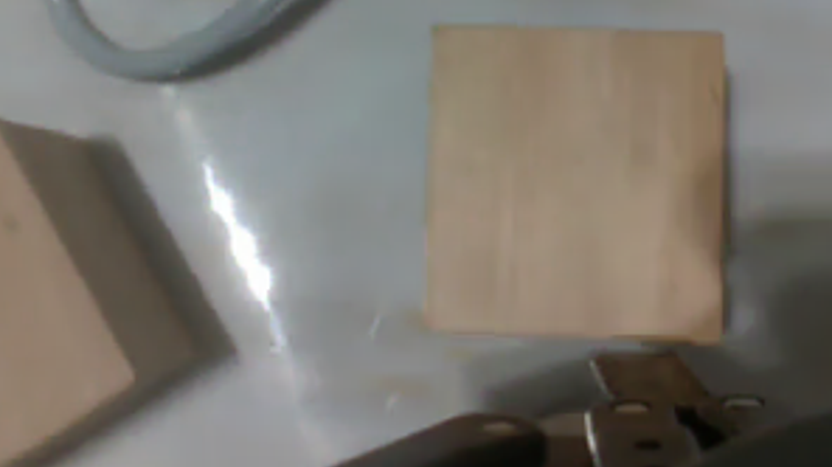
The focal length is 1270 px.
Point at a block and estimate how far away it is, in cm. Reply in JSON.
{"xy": [577, 113], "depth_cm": 25.0}
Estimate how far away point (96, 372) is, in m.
0.248
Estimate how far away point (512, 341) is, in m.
0.302
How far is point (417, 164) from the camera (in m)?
0.309
